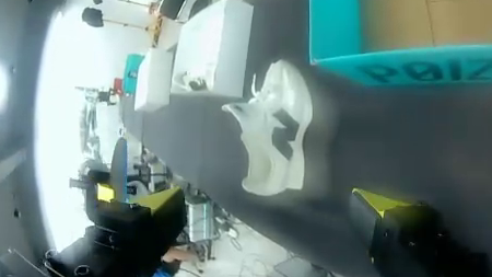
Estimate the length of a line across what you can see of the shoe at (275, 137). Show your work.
Physical span ≈ 22.2 cm
Edge pixels: (262, 84), (288, 187)
Span in pixels = sqrt((288 - 262)^2 + (187 - 84)^2) = 106 px
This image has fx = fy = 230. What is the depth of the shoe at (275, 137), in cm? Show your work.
Depth = focal length * physical span / span in pixels = 230 * 22.2 / 106 = 48.2 cm
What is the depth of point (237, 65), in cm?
64.8
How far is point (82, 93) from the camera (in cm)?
132.0
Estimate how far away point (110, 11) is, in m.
3.467
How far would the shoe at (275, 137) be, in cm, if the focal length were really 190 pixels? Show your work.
Depth = focal length * physical span / span in pixels = 190 * 22.2 / 106 = 39.8 cm
